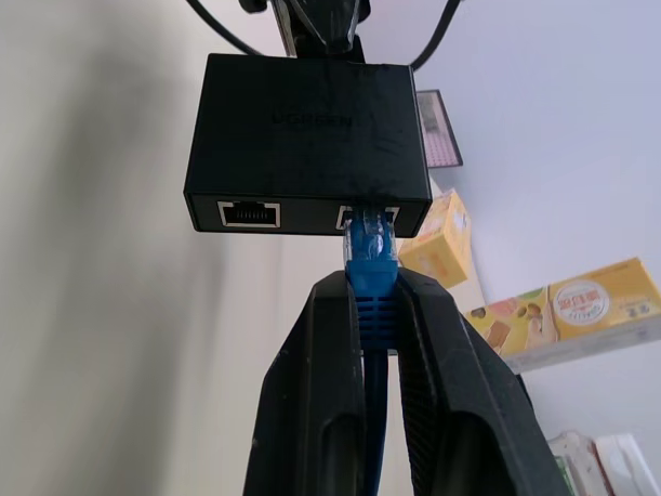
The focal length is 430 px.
Seen from the camera, the surface at (x=251, y=264) lies at a depth of 271 millimetres.
Seen from the camera, the surface at (x=184, y=300) lies at a depth of 212 millimetres.
Seen from the camera, the surface at (x=200, y=363) lies at a depth of 205 millimetres.
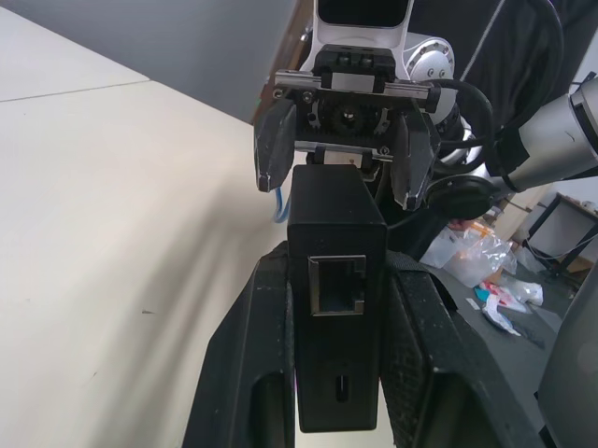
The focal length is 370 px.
Seen from the camera, the surface at (x=295, y=180) lies at a depth of 105 millimetres.
Seen from the camera, the surface at (x=398, y=76) lies at a depth of 192 millimetres.
Seen from the camera, the surface at (x=410, y=187) lies at a depth of 122 millimetres.
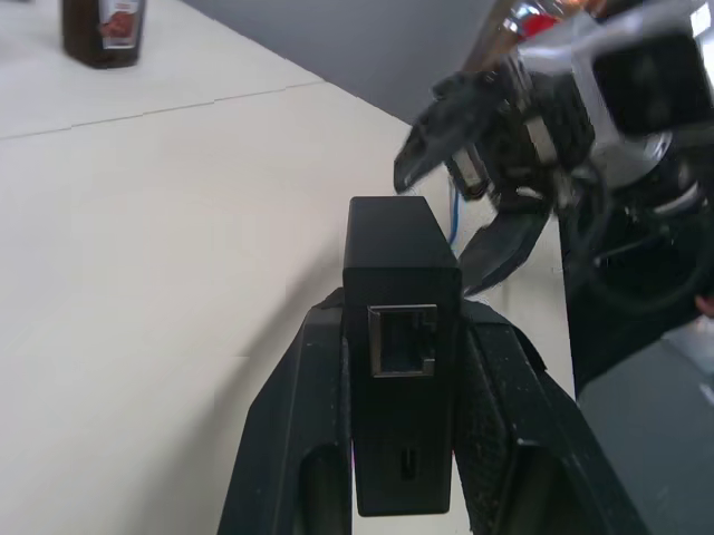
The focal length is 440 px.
Seen from the camera, the surface at (x=530, y=361) lies at a depth of 69 millimetres.
Seen from the camera, the surface at (x=16, y=439) lies at a depth of 151 millimetres.
Seen from the camera, the surface at (x=430, y=143) lies at a depth of 173 millimetres.
